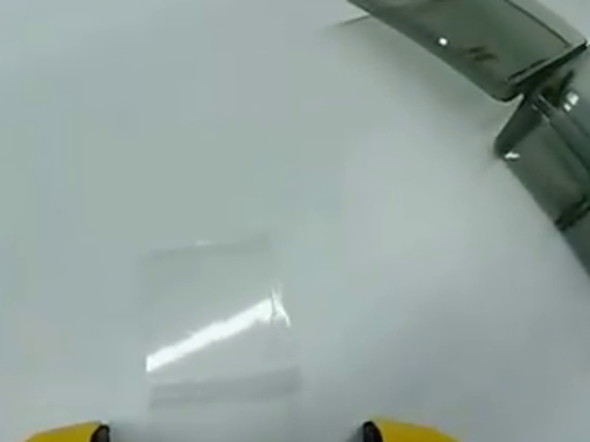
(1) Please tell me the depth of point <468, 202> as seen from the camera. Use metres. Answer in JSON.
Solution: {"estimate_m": 0.169}
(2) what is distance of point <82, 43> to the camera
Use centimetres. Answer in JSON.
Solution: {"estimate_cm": 20.0}
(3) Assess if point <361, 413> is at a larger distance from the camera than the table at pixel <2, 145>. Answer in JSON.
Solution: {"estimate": false}
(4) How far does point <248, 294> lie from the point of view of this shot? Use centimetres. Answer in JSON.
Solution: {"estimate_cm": 13.7}
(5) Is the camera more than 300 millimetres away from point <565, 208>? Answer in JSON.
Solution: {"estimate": false}
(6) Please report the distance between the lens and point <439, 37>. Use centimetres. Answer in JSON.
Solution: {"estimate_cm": 17.9}
